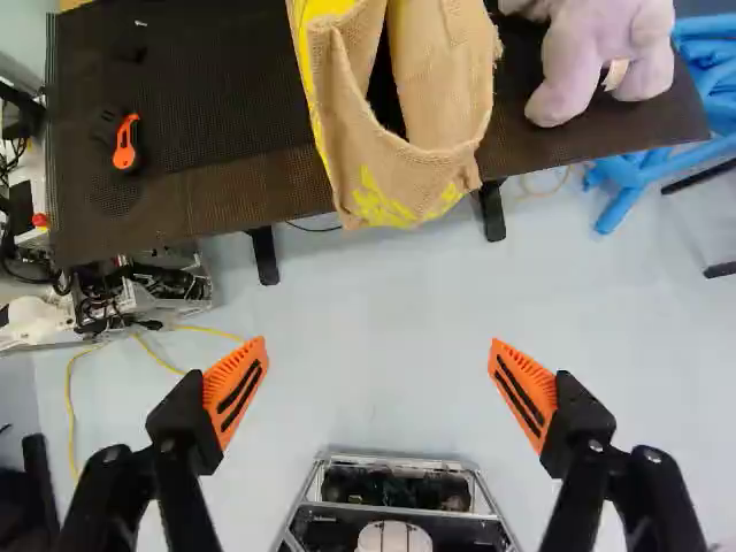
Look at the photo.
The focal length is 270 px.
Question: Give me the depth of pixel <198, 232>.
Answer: It's about 42.8cm away.

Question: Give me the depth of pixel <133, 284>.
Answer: It's about 67.5cm away.

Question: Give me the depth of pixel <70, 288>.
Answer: It's about 64.5cm away.

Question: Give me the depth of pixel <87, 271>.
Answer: It's about 66.8cm away.

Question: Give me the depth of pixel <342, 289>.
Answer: It's about 105.7cm away.

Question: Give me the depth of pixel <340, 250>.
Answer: It's about 107.0cm away.

